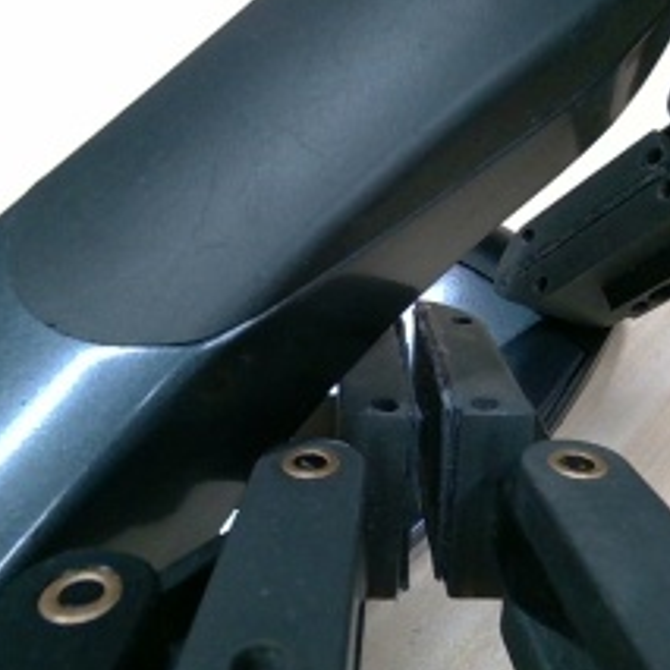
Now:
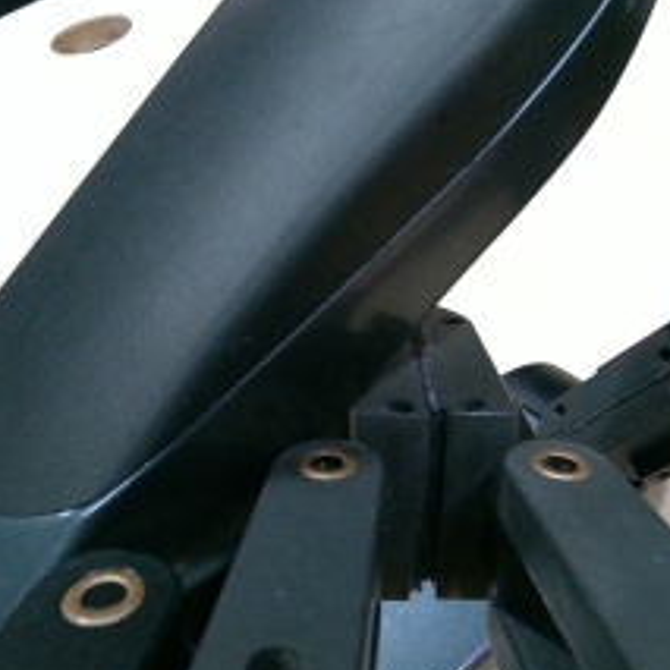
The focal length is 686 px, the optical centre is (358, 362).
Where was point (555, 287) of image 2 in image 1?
hidden
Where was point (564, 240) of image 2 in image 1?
hidden
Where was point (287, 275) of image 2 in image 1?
moved
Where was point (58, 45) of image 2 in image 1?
out of view
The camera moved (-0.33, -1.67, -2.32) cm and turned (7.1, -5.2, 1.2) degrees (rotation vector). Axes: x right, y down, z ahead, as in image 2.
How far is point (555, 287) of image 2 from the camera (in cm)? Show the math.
Match in image 1: hidden, so can't triangulate
Depth by eye ~ 22.4 cm
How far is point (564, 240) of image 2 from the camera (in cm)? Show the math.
Match in image 1: hidden, so can't triangulate
Depth by eye ~ 23.7 cm
